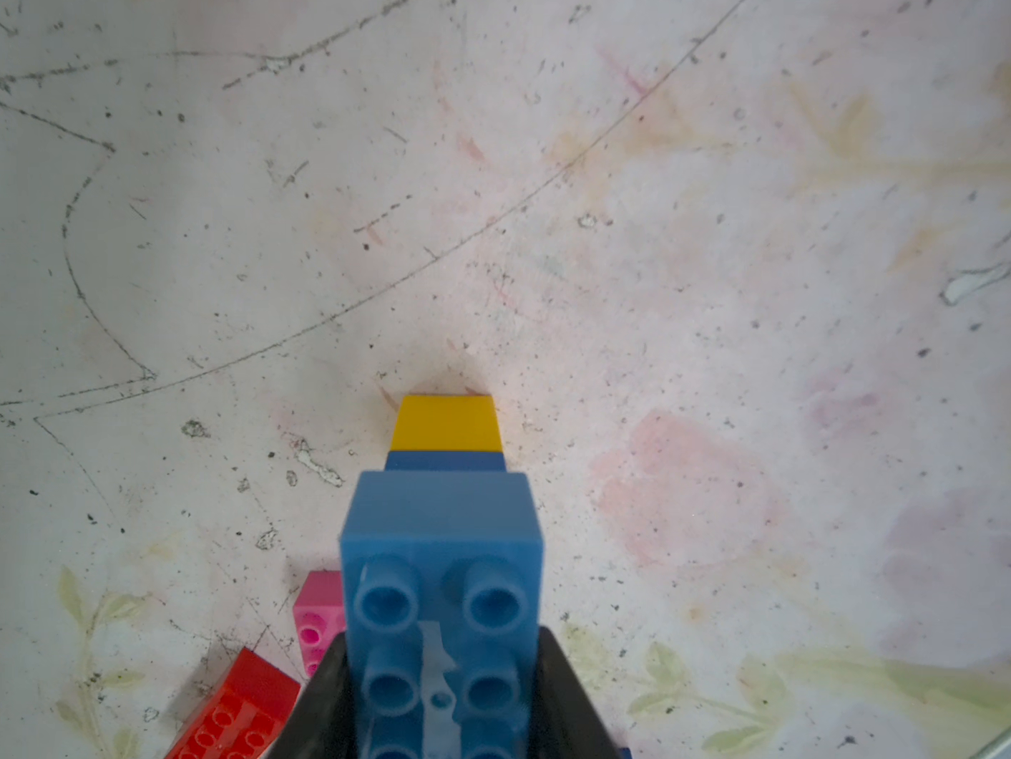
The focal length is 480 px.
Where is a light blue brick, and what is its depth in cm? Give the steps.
Pixel: (439, 533)
Endpoints: (348, 648), (535, 648)
Size in pixels = 535 - 348 = 187 px
True size ≈ 3.0 cm
Depth = focal length × true size / size in pixels = 480 × 3.0 / 187 = 7.7 cm
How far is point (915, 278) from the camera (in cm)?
14.4
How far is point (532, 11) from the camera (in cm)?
13.2
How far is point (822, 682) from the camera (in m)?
0.19
